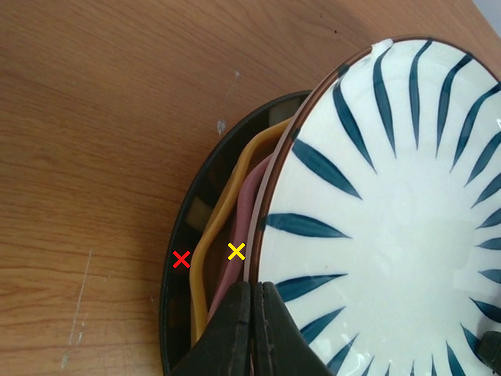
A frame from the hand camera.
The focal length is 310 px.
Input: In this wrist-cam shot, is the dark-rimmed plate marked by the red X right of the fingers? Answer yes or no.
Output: no
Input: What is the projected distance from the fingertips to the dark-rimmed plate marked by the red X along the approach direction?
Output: about 26 mm
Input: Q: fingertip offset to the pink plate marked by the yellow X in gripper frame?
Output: 6 mm to the left, then 8 mm up, then 14 mm forward
